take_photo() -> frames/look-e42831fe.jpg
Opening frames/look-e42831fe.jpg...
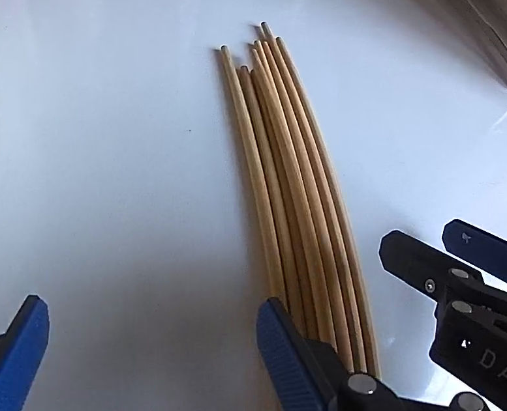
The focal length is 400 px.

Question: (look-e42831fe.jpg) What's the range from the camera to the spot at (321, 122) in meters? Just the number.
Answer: 0.232

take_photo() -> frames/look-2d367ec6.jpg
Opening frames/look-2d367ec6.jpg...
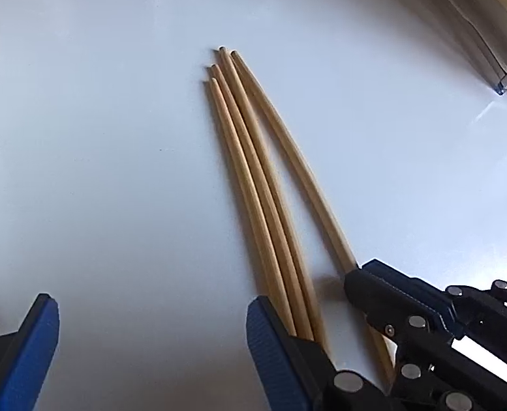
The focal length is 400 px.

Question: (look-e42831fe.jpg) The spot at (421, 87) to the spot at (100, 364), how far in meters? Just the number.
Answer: 0.287

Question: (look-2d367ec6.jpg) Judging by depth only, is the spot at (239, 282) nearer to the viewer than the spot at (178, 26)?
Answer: yes

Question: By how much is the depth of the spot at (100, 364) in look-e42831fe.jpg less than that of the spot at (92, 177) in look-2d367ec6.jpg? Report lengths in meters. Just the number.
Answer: 0.030

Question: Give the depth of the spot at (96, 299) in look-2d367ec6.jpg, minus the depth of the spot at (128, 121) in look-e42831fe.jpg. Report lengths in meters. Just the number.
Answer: -0.046

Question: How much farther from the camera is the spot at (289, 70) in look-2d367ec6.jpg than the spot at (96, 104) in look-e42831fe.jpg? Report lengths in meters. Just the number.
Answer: 0.053

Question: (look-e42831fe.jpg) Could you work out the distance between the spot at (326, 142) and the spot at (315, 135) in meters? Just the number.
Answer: 0.009

